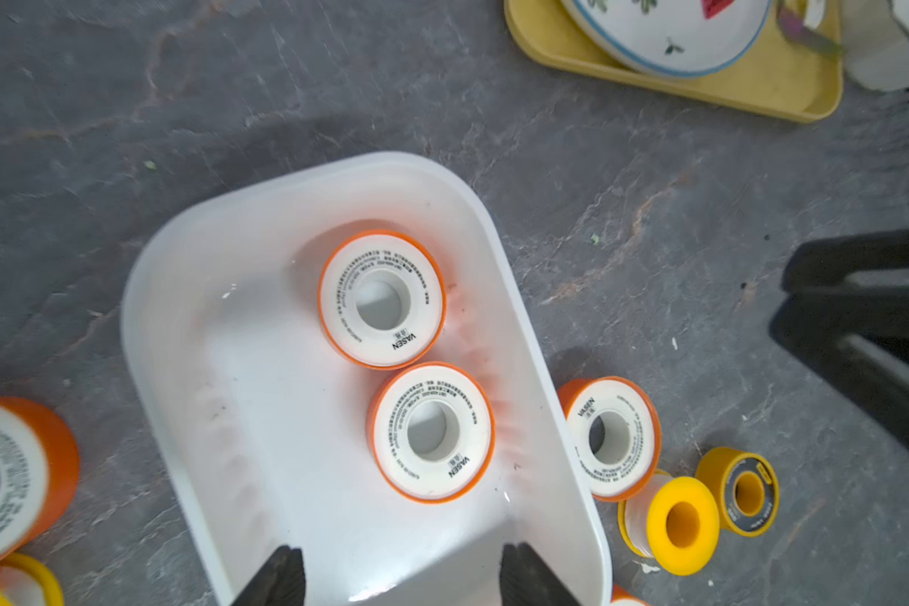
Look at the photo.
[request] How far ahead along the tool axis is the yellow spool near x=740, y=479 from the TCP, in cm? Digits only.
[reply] 14.0
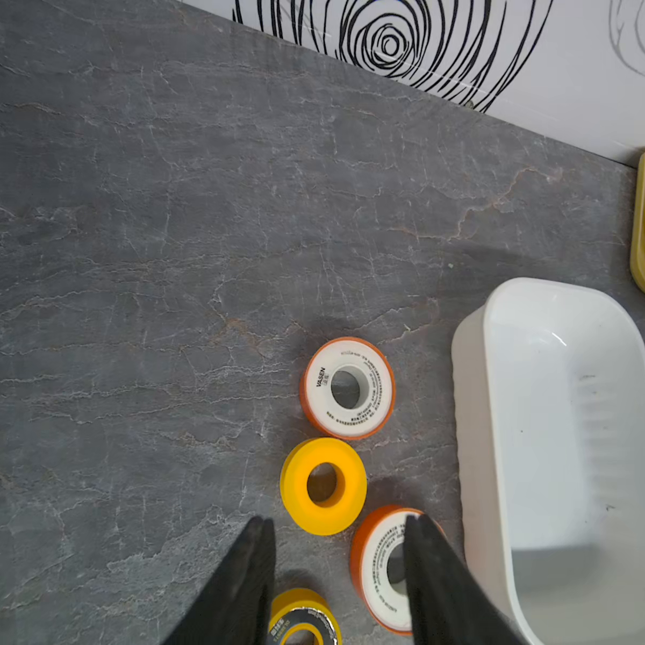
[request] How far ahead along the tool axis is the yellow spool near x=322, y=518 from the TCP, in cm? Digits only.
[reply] 9.7
